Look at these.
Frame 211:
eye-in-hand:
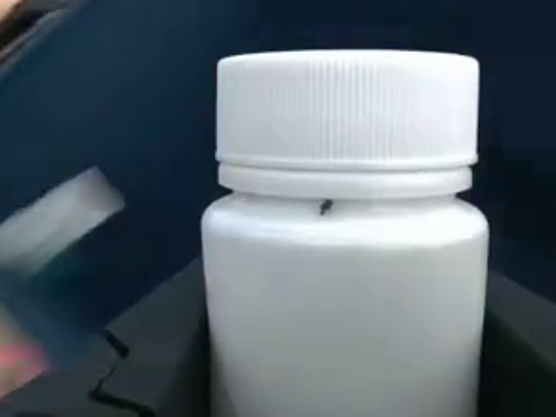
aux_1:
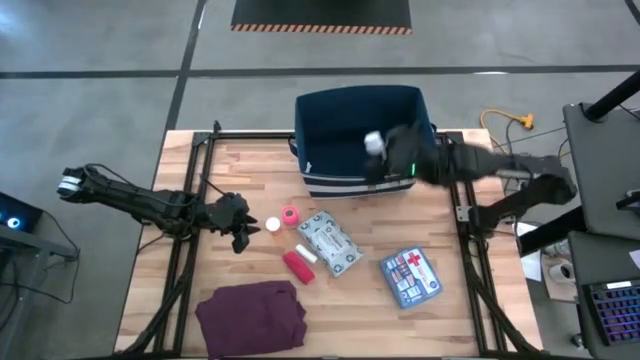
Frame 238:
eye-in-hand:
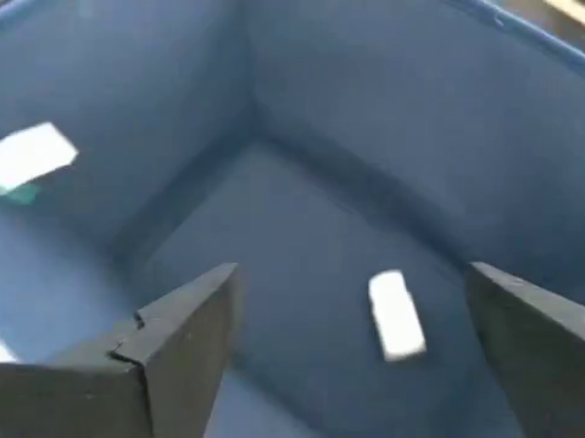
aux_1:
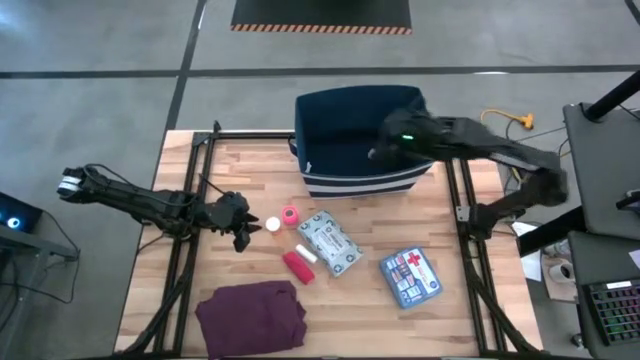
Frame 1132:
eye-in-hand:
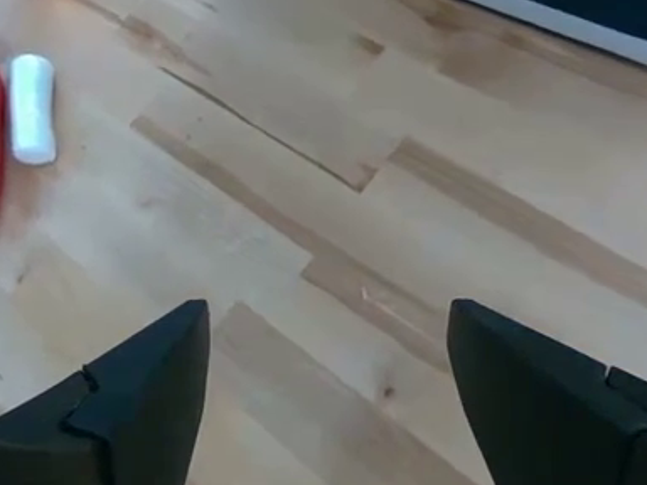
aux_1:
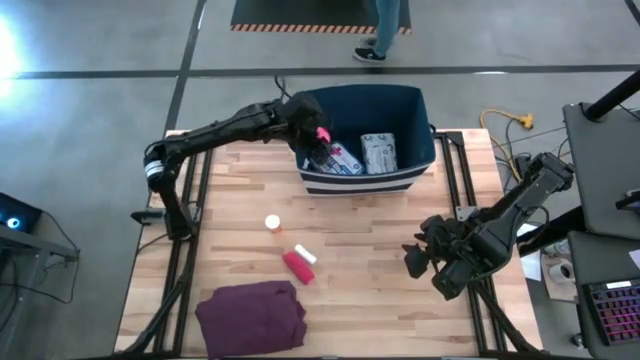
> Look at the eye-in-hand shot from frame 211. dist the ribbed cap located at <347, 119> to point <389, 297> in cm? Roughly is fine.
~2 centimeters
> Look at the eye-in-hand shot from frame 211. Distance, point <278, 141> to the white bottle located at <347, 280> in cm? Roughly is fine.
~2 centimeters
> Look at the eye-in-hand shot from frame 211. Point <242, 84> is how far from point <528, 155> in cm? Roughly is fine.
~33 centimeters
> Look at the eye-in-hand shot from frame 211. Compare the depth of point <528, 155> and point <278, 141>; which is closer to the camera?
Point <278, 141>
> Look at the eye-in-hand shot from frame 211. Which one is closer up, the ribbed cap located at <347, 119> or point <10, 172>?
The ribbed cap located at <347, 119>
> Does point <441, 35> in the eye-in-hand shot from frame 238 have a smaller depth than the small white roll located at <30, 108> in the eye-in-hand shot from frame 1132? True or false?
True
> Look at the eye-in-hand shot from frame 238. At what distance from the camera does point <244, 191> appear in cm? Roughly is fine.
~44 centimeters
